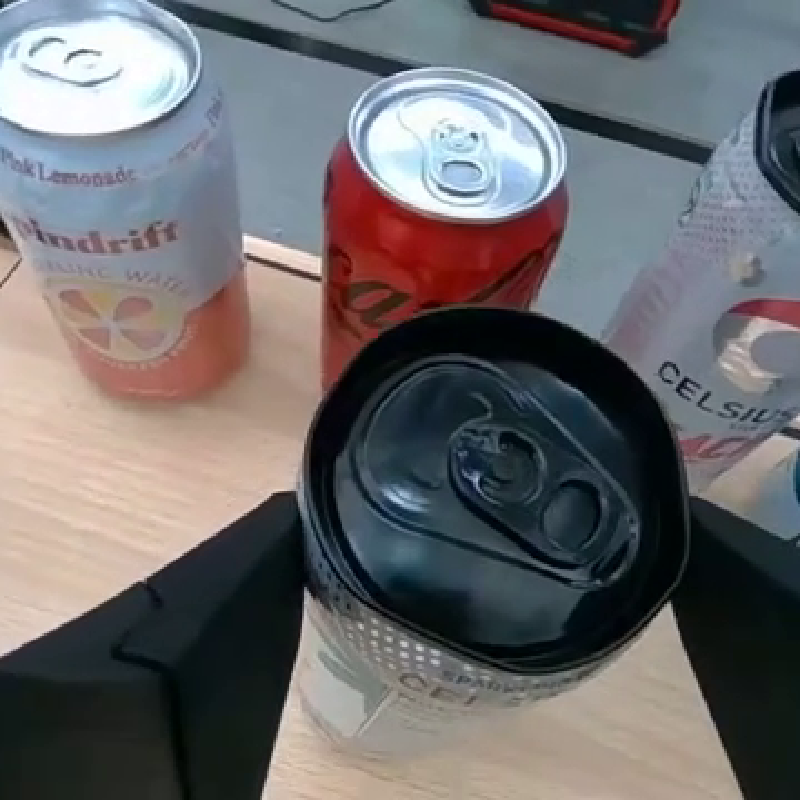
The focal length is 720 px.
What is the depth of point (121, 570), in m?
0.24
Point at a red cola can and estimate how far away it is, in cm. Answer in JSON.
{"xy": [447, 201], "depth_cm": 16.8}
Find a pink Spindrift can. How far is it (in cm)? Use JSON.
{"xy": [101, 201], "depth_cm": 17.5}
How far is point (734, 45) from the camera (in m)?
1.94
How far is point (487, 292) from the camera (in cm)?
18.0
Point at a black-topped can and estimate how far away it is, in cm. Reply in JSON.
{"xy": [492, 501], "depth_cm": 9.1}
